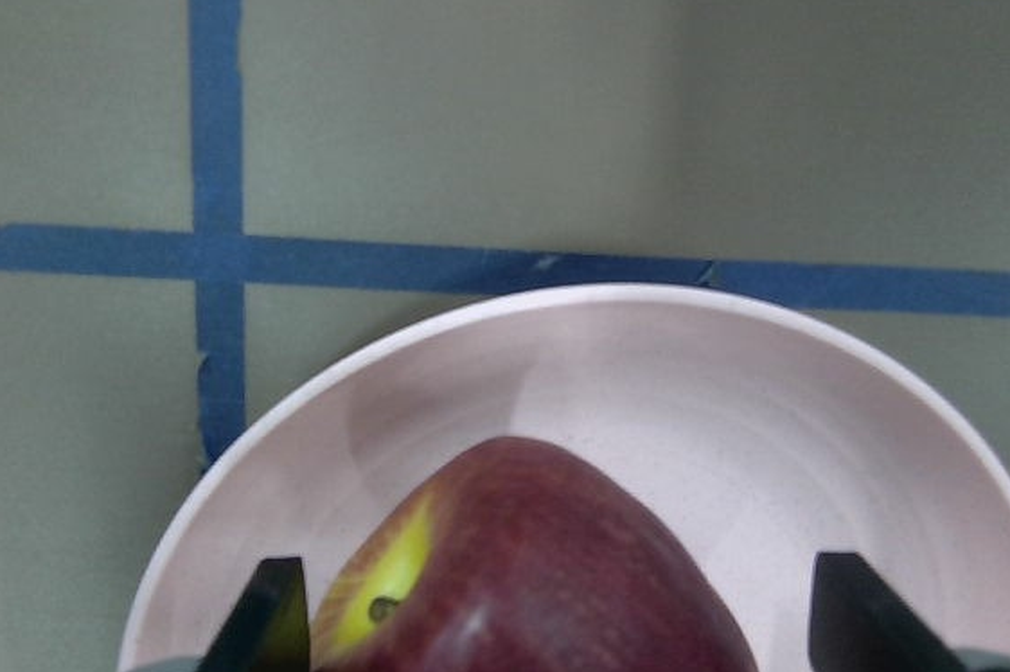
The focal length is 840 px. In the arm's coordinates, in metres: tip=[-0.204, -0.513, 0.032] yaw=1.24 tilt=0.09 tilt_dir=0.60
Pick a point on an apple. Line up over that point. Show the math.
Apple: at (527, 649)
Spot straight below the gripper: (556, 579)
Error right in the image ≈ -0.010 m
Error up in the image ≈ 0.009 m, ignoring height (the point only appears below the landing spot because of the viewpoint)
Image right, in the arm's axes = (cos(yaw), sin(yaw)) = (cos(1.24), sin(1.24)) = (0.325, 0.946)
Image up, in the arm's axes = (-sin(yaw), cos(yaw)) = (-0.946, 0.325)
Move = error right × image right + error up × image up = -0.010 × (0.325, 0.946) + 0.009 × (-0.946, 0.325) = (-0.012, -0.007) m
Target = tip + move = (-0.204, -0.513) + (-0.012, -0.007) = (-0.216, -0.520) m
Length of the move = √((-0.012)² + (-0.007)²) = 0.014 m
Lined up before the move (within 0.02 m)? 0.014 < 0.02, so yes
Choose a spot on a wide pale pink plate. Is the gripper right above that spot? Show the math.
Wide pale pink plate: at (779, 442)
Spot straight below the gripper: (556, 579)
Error right in the image ≈ 0.050 m
Error up in the image ≈ 0.016 m
Image right, in the arm's axes = (cos(yaw), sin(yaw)) = (cos(1.24), sin(1.24)) = (0.325, 0.946)
Image up, in the arm's axes = (-sin(yaw), cos(yaw)) = (-0.946, 0.325)
Move = error right × image right + error up × image up = 0.050 × (0.325, 0.946) + 0.016 × (-0.946, 0.325) = (0.001, 0.053) m
Target = tip + move = (-0.204, -0.513) + (0.001, 0.053) = (-0.203, -0.460) m
Length of the move = √(0.001² + 0.053²) = 0.053 m
Lined up (within 0.02 m)? 0.053 ≥ 0.02, so no
